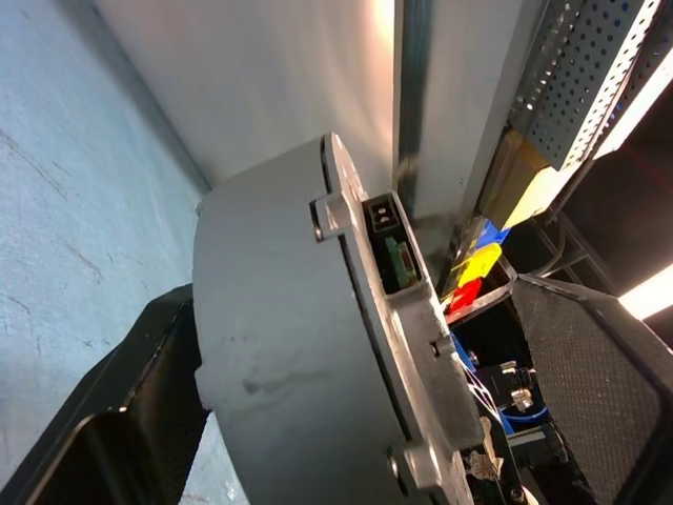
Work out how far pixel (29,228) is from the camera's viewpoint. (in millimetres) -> 193
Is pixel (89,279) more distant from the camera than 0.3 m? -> nope
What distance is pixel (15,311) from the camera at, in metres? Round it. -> 0.16
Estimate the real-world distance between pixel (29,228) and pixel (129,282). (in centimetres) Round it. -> 9
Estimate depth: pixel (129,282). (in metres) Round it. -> 0.28
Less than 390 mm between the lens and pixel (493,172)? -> nope
